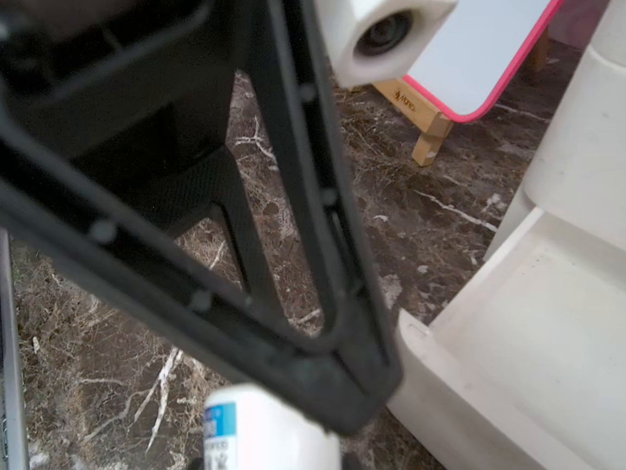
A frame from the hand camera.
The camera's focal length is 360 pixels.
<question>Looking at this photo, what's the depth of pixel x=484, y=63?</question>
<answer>0.347 meters</answer>
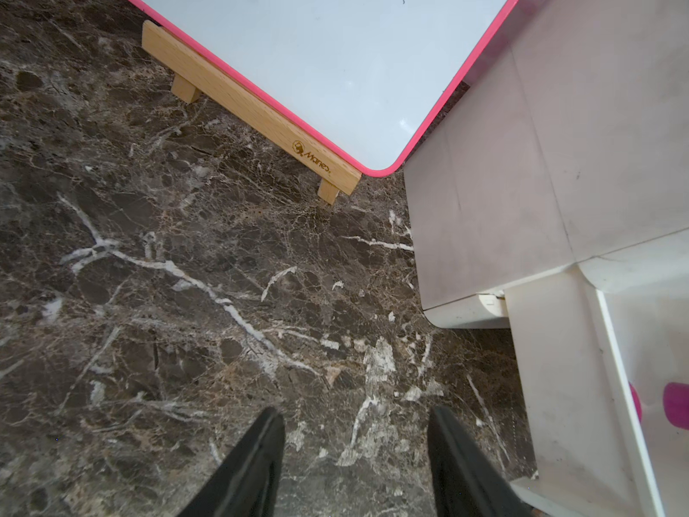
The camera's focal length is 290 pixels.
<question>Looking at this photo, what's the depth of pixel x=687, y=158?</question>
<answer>0.119 meters</answer>
